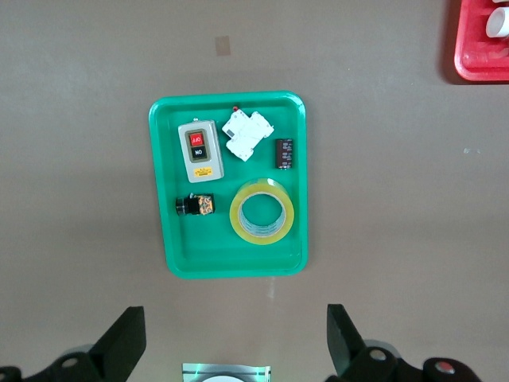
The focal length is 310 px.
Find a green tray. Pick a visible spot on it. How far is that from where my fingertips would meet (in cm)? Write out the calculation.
Where the fingertips would meet: at (237, 311), depth: about 16.4 cm
Green tray: at (171, 238), depth: about 56.6 cm
Ahead = object depth - fingertip depth = 56.6 - 16.4 = 40.2 cm
Right of the fingertips: about -14.7 cm
Down from the fingertips: about 1.8 cm
Straight-line distance = sqrt(ahead^2 + right^2 + down^2) = sqrt(40.2^2 + (-14.7)^2 + 1.8^2) = 42.8 cm
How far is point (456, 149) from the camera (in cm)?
54.6
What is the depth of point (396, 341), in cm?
64.7
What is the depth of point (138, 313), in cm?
14.6
